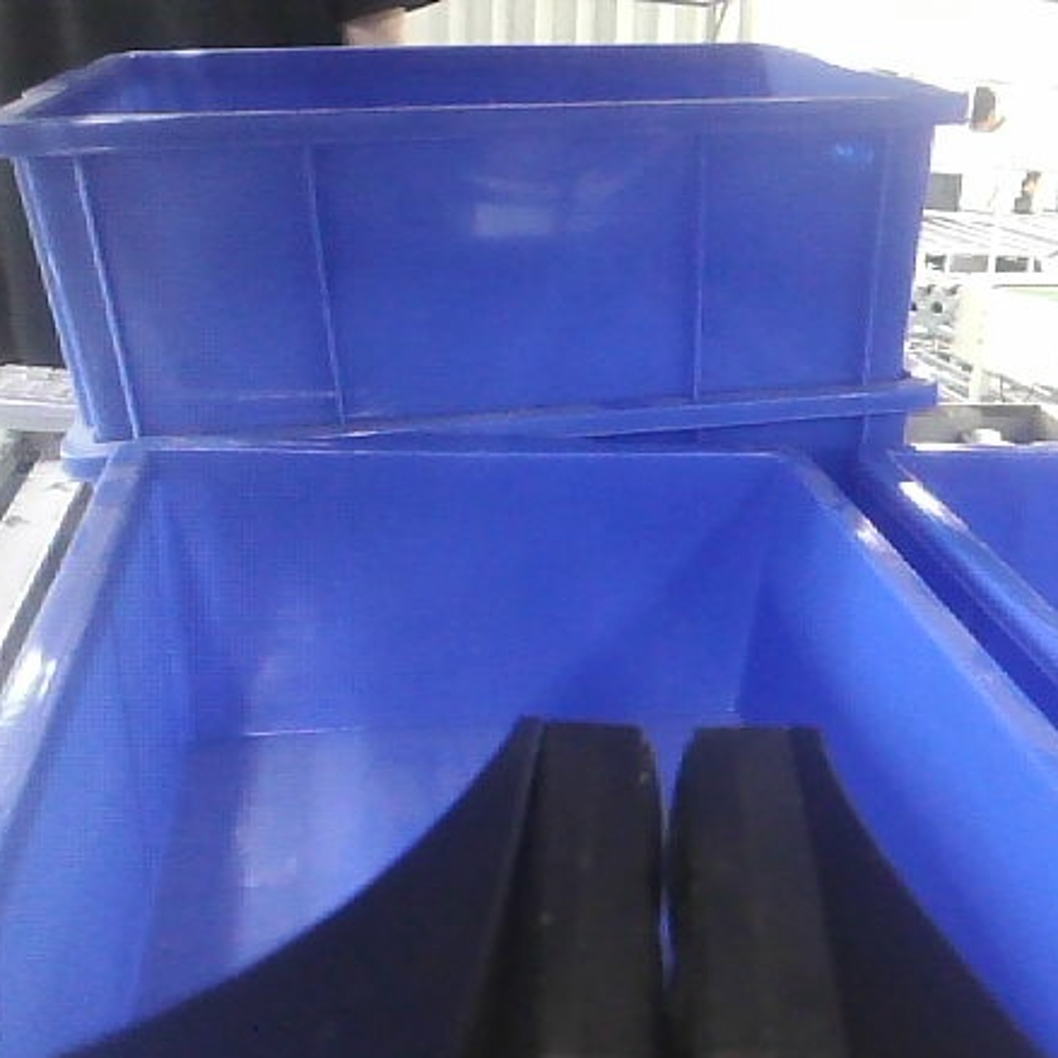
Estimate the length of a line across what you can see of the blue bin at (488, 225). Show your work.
Physical size: about 42.6 cm
Edge pixels: (44, 252), (922, 199)
Apparent size = sqrt((922 - 44)^2 + (252 - 199)^2) = 880 px
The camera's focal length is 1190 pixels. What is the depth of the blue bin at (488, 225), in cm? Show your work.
Distance = focal length * physical size / apparent size = 1190 * 42.6 / 880 = 57.6 cm
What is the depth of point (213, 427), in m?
0.60
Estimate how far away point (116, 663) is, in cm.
47.5
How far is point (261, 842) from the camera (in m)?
0.56
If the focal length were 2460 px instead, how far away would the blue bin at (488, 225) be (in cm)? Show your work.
Distance = focal length * physical size / apparent size = 2460 * 42.6 / 880 = 119.1 cm
